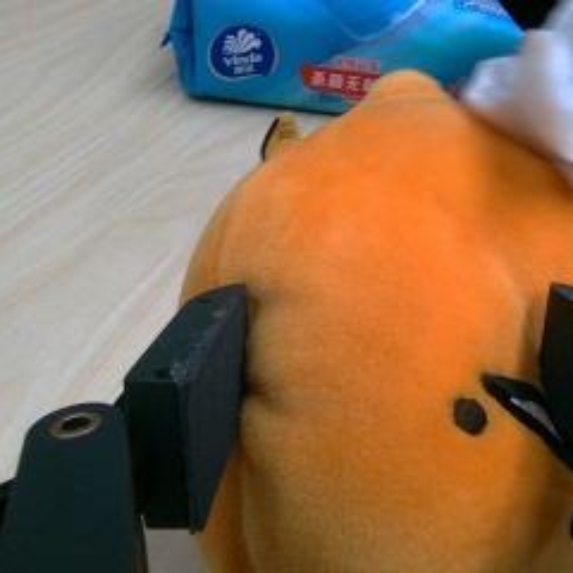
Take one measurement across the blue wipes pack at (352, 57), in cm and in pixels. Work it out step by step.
True span ~ 17.0 cm
Edges: (177, 57), (485, 57)
Apparent span = 485 - 177 = 308 px
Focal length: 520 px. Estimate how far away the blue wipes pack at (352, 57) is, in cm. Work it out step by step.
Distance from the camera = focal length * true span / apparent span = 520 * 17.0 / 308 = 28.7 cm
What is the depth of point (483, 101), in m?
0.107
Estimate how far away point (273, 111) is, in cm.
30.3
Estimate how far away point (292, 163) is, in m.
0.105
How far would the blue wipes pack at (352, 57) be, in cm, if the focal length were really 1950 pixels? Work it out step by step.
Distance from the camera = focal length * true span / apparent span = 1950 * 17.0 / 308 = 107.6 cm
